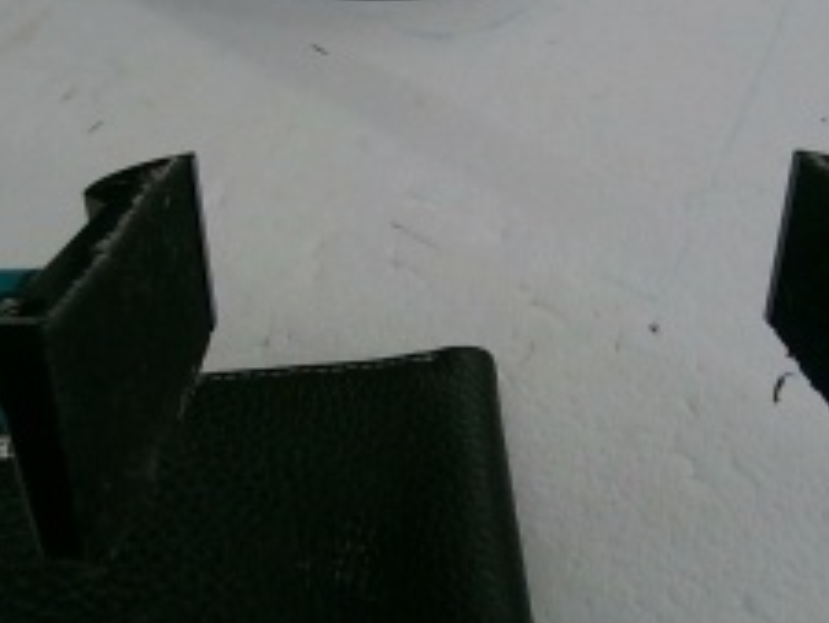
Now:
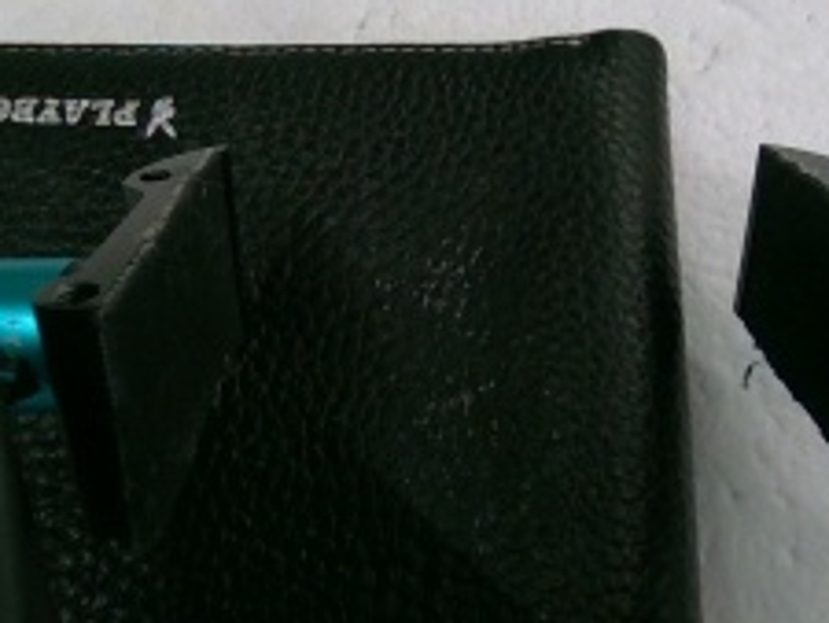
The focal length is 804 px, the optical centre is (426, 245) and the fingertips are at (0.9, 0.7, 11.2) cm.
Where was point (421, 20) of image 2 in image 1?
[312, 337]
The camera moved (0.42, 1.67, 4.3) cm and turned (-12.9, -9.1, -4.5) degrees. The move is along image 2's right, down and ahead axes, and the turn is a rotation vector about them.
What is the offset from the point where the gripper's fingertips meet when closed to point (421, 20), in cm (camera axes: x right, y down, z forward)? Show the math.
Same point in image 1: (312, 337)
Lens distortion: small
Without the rotation = (312, 337) rotated by (12.9, 9.1, 4.5) degrees = (441, 151)
Shift in y = 151 - 20 = 131 px
Pixels from centre = 151 - 245 = -94 px
Depth = (focal length · move down - pixels from centre · move ahead) / shift = (804 · 1.67 - (-94) · 4.3) / 131 = (1342.68 - (-404.2)) / 131 = 1746.88 / 131 = 13.3 cm
Right of the camera = (x - centre x) · depth / focal length = (421 - 426) · 13.3 / 804 = -0.1 cm
Down from the camera = (y - centre y) · depth / focal length = (20 - 245) · 13.3 / 804 = -3.7 cm
Offset = (right, down, depth) - fingertips = (-0.1, -3.7, 13.3) - (0.9, 0.7, 11.2) = (-1.0, -4.4, 2.1) cm
Is that point where the fingertips would close? no
